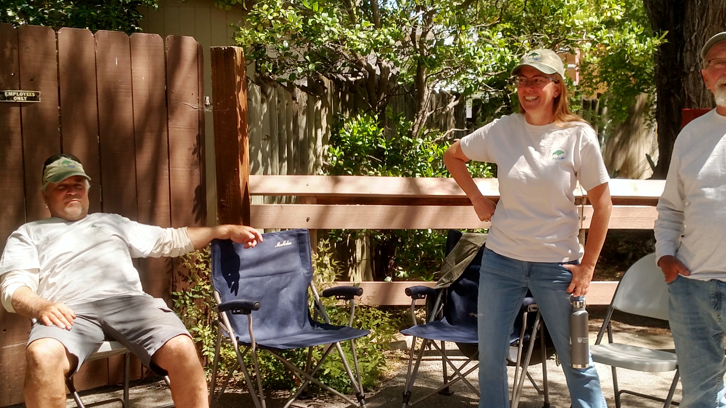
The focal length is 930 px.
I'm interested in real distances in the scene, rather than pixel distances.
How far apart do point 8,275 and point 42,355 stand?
0.51 metres

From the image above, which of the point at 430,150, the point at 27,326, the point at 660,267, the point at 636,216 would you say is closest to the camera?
the point at 660,267

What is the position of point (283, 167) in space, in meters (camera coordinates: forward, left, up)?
(7.13, 0.60, 0.27)

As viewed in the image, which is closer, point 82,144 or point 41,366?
point 41,366

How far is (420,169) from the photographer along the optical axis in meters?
7.33

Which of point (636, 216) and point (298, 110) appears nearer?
point (636, 216)

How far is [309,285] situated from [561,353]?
5.52 feet

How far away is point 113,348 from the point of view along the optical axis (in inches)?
167

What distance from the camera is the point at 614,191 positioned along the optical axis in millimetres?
5993

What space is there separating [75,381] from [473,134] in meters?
2.63

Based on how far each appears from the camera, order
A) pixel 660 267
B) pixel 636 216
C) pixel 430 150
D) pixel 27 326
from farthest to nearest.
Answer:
1. pixel 430 150
2. pixel 636 216
3. pixel 27 326
4. pixel 660 267

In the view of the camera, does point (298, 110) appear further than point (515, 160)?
Yes

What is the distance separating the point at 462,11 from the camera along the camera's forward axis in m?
7.15

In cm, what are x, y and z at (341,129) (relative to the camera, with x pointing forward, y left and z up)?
(732, 17, 58)

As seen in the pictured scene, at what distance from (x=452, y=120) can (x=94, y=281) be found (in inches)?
223

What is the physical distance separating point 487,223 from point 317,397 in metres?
1.81

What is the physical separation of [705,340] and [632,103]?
9118 mm

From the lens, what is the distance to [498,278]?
411 centimetres

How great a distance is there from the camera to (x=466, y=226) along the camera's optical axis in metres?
5.98

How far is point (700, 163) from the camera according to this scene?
3.47 m

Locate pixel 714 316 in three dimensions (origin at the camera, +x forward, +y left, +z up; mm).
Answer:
(3417, -1315, -419)

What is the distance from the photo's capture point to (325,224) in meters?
5.80

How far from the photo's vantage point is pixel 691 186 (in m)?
3.52
